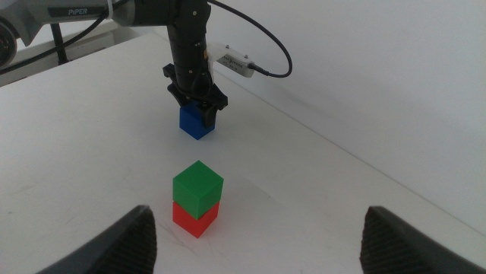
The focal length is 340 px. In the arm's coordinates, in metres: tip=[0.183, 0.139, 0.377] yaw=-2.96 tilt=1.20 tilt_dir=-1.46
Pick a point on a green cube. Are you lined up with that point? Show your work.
Green cube: pixel (198, 183)
Going straight down, the gripper lands: below the picture
Offset right in the picture ≈ -0.027 m
Offset up in the picture ≈ 0.238 m
Picture right, in the arm's axes = (cos(yaw), sin(yaw)) = (cos(-2.96), sin(-2.96)) = (-0.984, -0.181)
Picture up, in the arm's axes = (-sin(yaw), cos(yaw)) = (0.181, -0.984)
Move = offset right · picture right + offset up · picture up = -0.027 · (-0.984, -0.181) + 0.238 · (0.181, -0.984) = (0.070, -0.229) m
Goal = tip + move = (0.183, 0.139) + (0.070, -0.229) = (0.253, -0.090) m
Length of the move = √(0.070² + (-0.229)²) = 0.239 m
Lined up (within 0.02 m)? 0.239 ≥ 0.02, so no
